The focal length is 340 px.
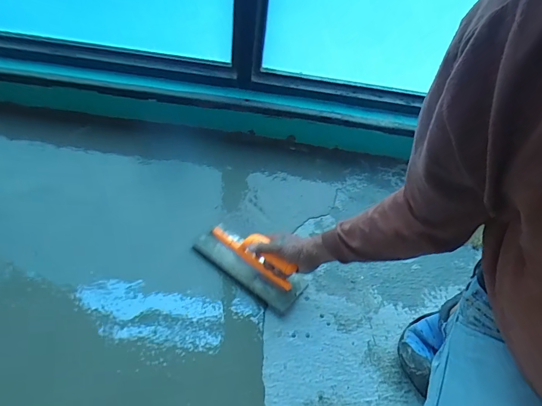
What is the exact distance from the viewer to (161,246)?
4.559 ft

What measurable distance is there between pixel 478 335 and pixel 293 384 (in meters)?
0.337

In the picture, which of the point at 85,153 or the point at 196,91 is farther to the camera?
the point at 85,153

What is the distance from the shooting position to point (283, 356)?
65.6cm

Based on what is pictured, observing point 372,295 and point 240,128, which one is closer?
point 372,295

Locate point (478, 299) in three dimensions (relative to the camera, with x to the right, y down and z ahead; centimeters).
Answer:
(27.7, 12.9, 45.9)

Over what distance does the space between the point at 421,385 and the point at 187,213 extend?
3.149 ft

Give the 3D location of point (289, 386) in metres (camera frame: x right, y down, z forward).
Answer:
(0.034, 0.334, 0.625)

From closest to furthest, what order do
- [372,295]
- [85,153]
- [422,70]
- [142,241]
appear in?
[372,295] < [85,153] < [142,241] < [422,70]

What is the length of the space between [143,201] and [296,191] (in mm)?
587

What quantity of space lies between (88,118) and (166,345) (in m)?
0.762

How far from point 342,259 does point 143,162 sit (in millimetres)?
760

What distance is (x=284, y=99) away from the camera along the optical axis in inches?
39.92

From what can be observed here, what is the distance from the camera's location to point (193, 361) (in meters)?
0.643

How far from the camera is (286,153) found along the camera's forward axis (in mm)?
1072

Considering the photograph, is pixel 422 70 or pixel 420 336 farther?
pixel 422 70

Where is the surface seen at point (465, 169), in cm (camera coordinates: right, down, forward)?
(17.1, -2.9, 30.2)

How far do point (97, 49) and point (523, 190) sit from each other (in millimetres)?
1080

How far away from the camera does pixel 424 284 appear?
2.692 feet

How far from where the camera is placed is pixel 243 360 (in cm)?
64.6

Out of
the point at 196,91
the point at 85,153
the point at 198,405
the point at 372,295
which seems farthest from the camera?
the point at 85,153

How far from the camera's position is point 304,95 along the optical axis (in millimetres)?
1036

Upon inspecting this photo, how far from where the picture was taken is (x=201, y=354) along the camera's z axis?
2.131 ft
